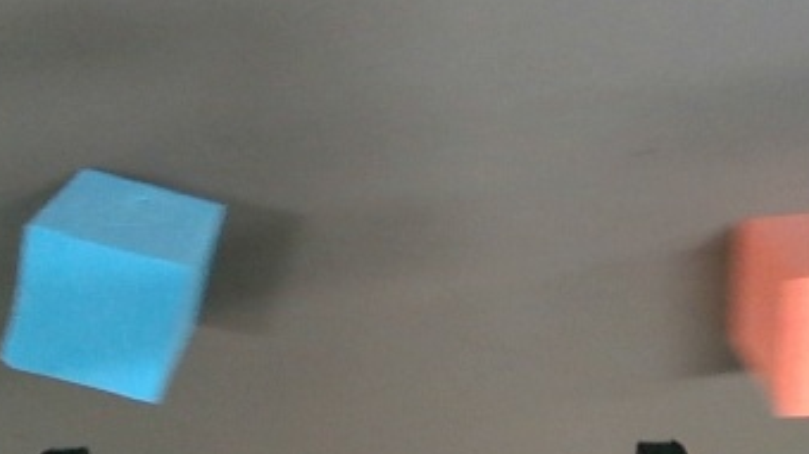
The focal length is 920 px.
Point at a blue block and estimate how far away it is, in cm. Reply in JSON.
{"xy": [115, 284], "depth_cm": 31.9}
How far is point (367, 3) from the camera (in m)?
0.365
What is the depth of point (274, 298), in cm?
40.2
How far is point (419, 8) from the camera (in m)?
0.366
